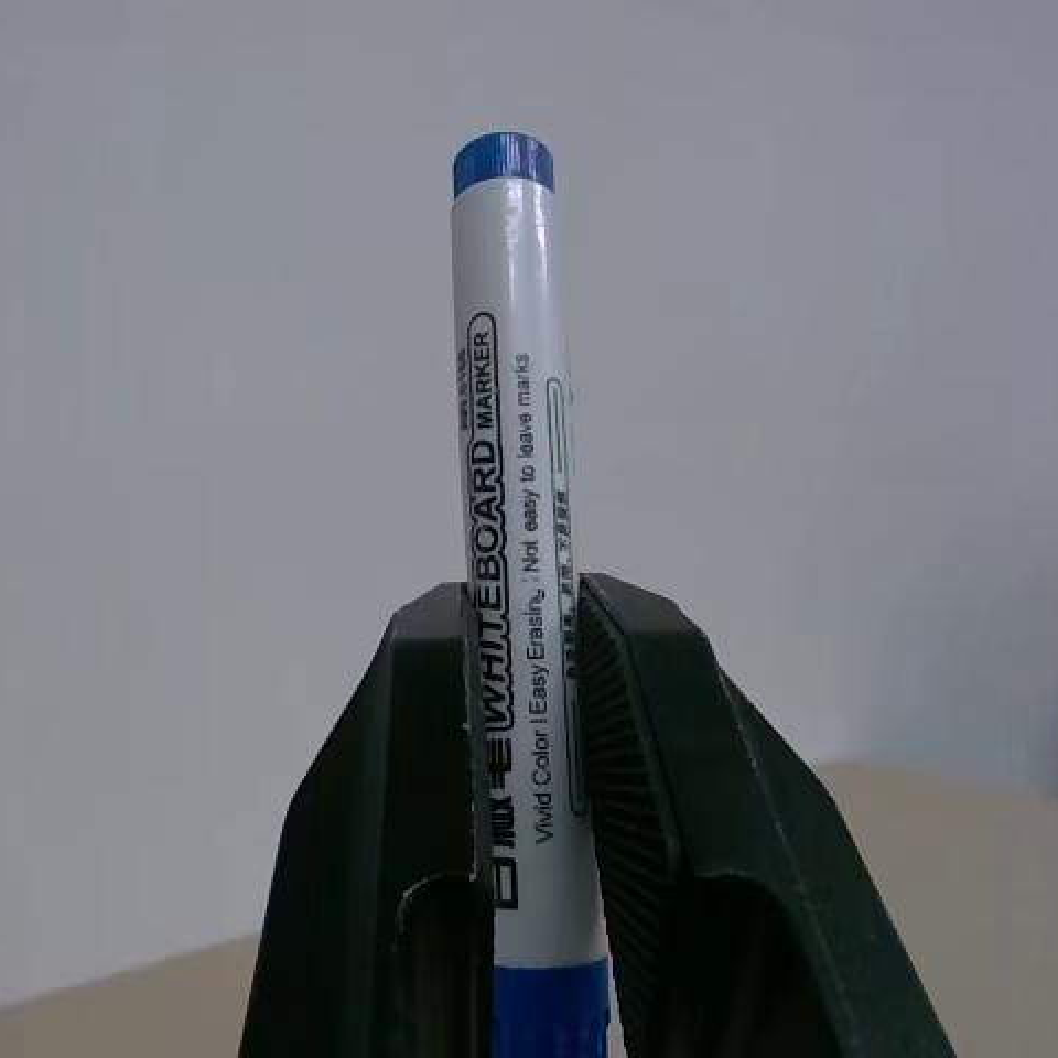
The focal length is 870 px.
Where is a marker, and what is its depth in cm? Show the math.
Position in the image: (514, 373)
Opposite edges: (473, 599), (576, 593)
Span in pixels = √((576 − 473)² + (599 − 593)²) = 103 px
Real span ≈ 1.1 cm
Depth = focal length × real span / span in pixels = 870 × 1.1 / 103 = 9.3 cm
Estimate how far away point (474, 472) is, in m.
0.092
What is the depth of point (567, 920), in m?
0.084
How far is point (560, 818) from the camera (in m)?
0.085
